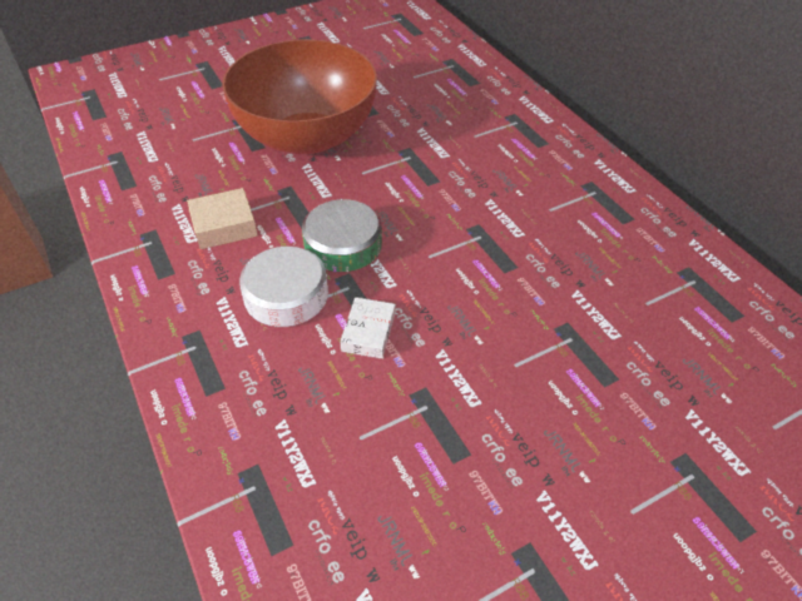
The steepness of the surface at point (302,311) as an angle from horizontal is 89 deg.
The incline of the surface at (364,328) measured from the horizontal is 0 deg.
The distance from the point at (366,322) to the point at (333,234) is 11 cm.
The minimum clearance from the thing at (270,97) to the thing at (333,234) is 8 cm.
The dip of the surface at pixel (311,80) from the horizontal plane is 54 deg.
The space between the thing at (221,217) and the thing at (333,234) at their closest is 6 cm.
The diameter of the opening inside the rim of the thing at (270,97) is 18 cm.
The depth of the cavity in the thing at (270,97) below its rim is 8 cm.
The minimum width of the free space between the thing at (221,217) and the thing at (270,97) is 6 cm.
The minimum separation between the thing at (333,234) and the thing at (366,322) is 5 cm.
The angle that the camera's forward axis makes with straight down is 41 deg.
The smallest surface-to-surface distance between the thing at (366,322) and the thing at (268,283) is 3 cm.
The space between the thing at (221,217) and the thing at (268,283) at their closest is 6 cm.
